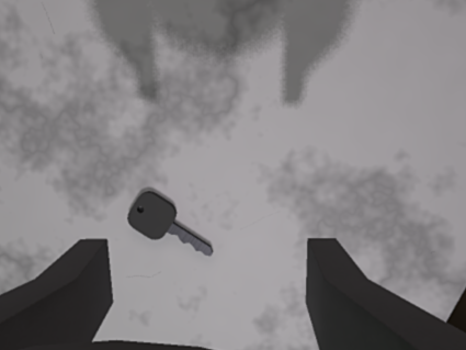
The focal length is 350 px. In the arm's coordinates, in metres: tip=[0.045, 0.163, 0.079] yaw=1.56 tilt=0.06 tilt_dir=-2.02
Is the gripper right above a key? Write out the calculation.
Key: pixel (161, 221)
Where the gripper would land: (229, 189)
Error right in the image ≈ -0.037 m
Error up in the image ≈ -0.017 m
Image right, in the arm's axes = (cos(yaw), sin(yaw)) = (cos(1.56), sin(1.56)) = (0.011, 1.000)
Image up, in the arm's axes = (-sin(yaw), cos(yaw)) = (-1.000, 0.011)
Move = error right × image right + error up × image up = -0.037 × (0.011, 1.000) + (-0.017) × (-1.000, 0.011) = (0.017, -0.037) m
New position = tip + move = (0.045, 0.163) + (0.017, -0.037) = (0.062, 0.126) m
Length of the move = √(0.017² + (-0.037)²) = 0.041 m
Lined up (within 0.02 m)? 0.041 ≥ 0.02, so no
